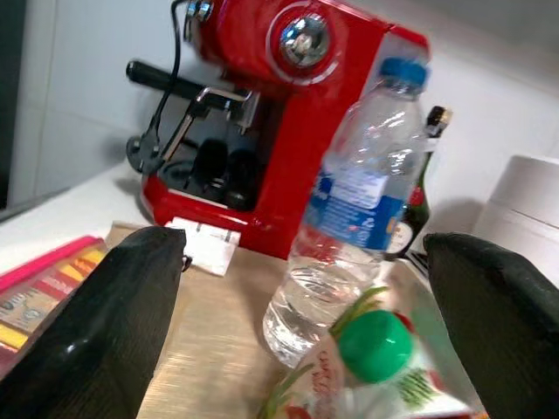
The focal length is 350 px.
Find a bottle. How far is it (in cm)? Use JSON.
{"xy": [373, 157], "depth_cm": 21.4}
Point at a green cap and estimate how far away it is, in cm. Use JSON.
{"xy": [376, 340], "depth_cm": 14.1}
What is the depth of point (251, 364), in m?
0.246
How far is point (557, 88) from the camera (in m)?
0.641
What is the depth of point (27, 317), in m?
0.147
